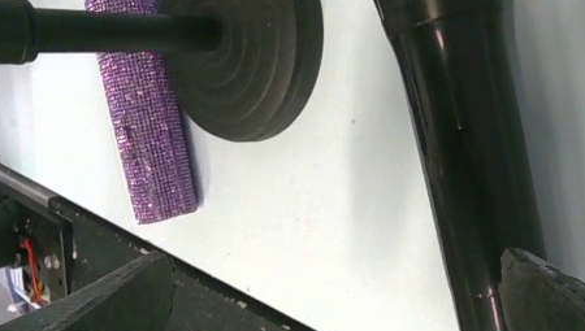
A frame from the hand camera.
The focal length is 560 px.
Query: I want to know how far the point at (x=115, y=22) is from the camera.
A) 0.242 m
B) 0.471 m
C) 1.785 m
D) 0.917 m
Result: A) 0.242 m
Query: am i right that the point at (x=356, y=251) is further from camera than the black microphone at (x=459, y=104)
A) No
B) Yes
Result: B) Yes
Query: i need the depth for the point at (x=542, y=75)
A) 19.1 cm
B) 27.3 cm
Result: A) 19.1 cm
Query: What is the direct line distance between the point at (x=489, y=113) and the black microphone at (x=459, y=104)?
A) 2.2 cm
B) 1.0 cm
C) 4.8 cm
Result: B) 1.0 cm
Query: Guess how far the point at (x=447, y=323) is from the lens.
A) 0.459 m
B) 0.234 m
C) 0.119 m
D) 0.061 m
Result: B) 0.234 m
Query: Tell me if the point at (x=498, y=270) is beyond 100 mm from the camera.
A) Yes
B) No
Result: A) Yes
